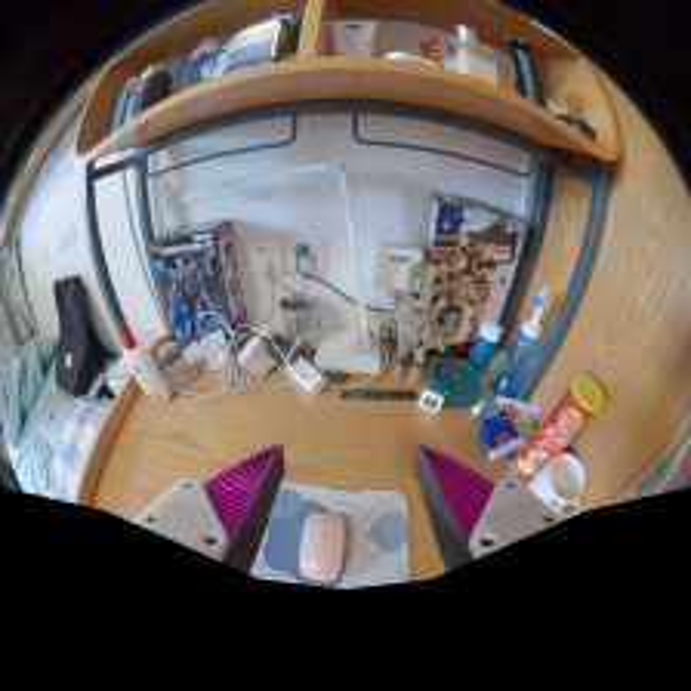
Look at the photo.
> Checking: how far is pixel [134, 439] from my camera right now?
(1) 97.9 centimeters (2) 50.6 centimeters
(2) 50.6 centimeters
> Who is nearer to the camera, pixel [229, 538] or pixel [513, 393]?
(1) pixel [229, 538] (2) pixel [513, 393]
(1) pixel [229, 538]
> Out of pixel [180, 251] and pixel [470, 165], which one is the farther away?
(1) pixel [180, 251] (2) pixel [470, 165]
(1) pixel [180, 251]
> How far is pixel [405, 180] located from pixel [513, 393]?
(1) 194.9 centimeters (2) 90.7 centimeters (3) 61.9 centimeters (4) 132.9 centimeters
(3) 61.9 centimeters
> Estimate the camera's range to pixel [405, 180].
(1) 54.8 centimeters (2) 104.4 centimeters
(1) 54.8 centimeters
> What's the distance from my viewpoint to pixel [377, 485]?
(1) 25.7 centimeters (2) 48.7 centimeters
(2) 48.7 centimeters
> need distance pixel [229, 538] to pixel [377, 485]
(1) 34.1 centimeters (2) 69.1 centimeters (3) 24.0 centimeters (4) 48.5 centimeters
(4) 48.5 centimeters
